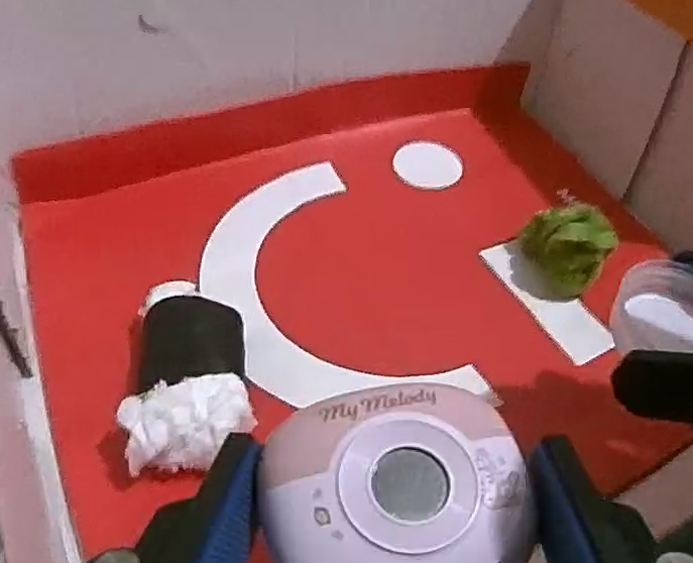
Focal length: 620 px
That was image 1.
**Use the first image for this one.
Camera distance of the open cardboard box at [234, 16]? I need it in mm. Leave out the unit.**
220

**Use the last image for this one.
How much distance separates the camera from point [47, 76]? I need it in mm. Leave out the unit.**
209

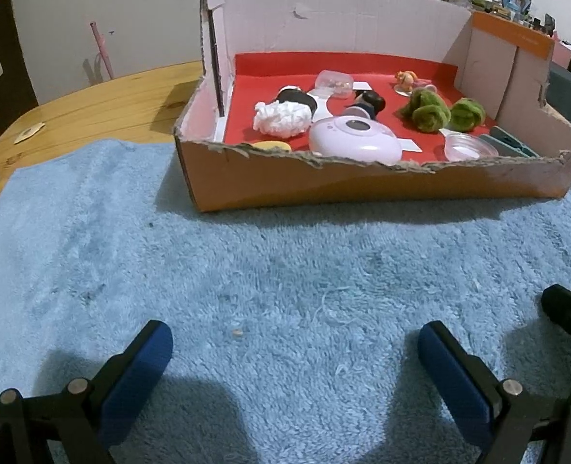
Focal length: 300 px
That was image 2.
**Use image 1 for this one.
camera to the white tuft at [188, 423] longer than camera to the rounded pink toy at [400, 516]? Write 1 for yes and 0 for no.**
1

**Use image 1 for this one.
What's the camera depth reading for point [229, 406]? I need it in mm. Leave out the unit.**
162

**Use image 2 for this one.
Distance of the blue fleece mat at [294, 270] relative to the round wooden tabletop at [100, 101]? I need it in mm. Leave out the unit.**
333

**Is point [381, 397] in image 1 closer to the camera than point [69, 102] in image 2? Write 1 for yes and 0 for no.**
1

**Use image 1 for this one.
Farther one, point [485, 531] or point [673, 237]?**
point [673, 237]

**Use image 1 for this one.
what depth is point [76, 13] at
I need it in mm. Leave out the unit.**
198

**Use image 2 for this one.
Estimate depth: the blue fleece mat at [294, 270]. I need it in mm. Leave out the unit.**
129

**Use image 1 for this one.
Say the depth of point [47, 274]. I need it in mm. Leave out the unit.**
216

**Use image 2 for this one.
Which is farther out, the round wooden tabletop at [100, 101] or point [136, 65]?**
point [136, 65]

